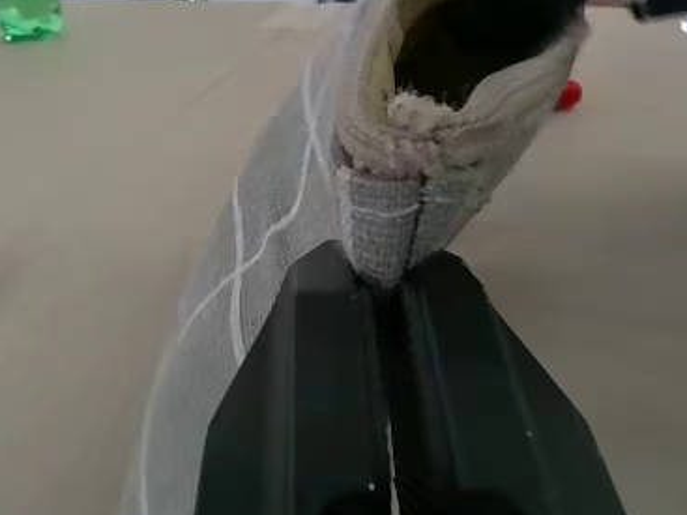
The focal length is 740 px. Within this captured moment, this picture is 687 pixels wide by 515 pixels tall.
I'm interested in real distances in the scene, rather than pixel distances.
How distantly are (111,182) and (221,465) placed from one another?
34.6cm

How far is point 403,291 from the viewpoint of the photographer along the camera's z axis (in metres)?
0.08

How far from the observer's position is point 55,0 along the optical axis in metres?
0.67

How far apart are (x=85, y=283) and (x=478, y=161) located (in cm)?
25.6

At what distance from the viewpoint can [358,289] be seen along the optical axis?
0.07 metres

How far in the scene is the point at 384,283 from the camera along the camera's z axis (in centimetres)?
8.0

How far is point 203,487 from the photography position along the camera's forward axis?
0.06m

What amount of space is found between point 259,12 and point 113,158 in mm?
372

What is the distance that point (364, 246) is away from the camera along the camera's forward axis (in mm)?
79

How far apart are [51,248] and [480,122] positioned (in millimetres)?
292

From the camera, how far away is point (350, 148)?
7.7 cm

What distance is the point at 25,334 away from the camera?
274mm

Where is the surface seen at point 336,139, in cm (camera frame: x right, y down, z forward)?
(-0.1, -1.3, 7.7)

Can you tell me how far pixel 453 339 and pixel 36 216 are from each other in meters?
0.33

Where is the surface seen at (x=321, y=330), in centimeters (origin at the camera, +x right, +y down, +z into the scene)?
(-0.2, 0.7, 7.0)

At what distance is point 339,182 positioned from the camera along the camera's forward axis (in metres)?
0.08

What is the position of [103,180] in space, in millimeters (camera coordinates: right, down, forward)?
(-129, -41, 386)
